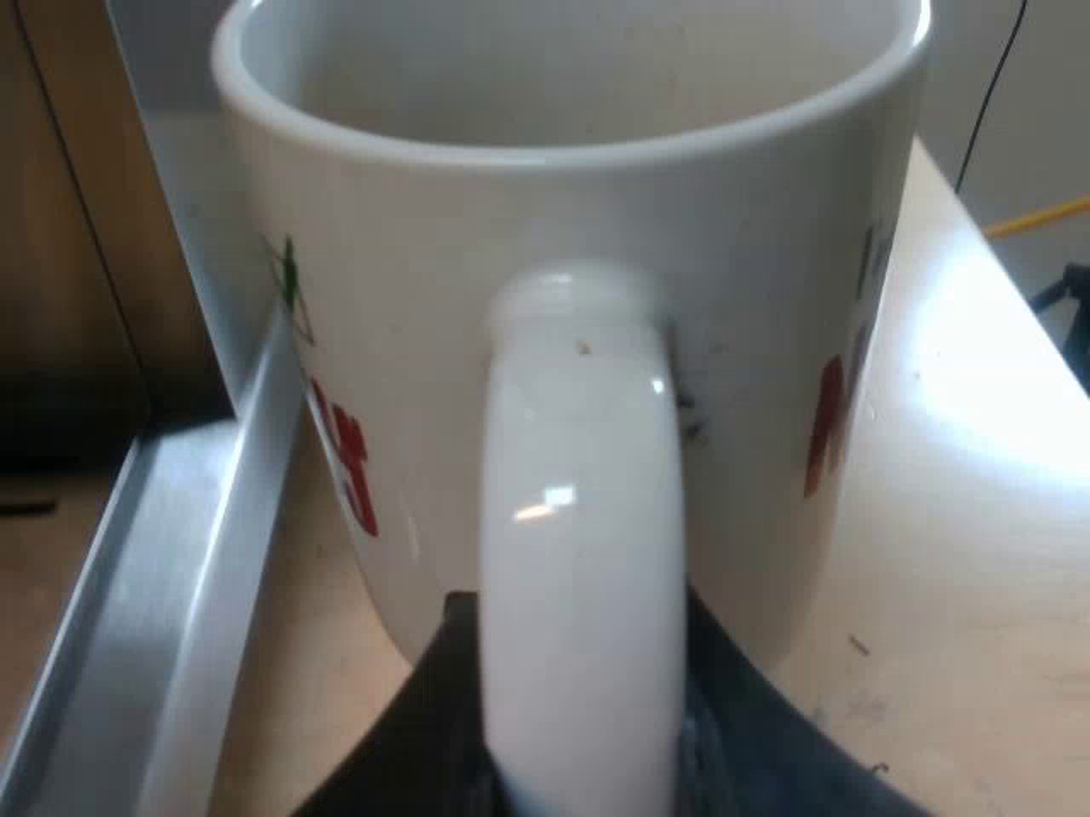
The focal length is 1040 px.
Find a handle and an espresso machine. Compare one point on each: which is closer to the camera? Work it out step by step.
Handle: at (579, 545), depth ≈ 8.4 cm
Espresso machine: at (169, 562), depth ≈ 23.3 cm
Compare the depths: 8.4 < 23.3
Closer to the camera: handle
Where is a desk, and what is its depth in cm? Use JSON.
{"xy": [973, 511], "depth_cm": 31.6}
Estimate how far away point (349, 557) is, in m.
0.305
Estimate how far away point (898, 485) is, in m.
0.325
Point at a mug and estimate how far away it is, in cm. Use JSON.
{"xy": [579, 256], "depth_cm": 10.4}
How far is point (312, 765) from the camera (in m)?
0.254
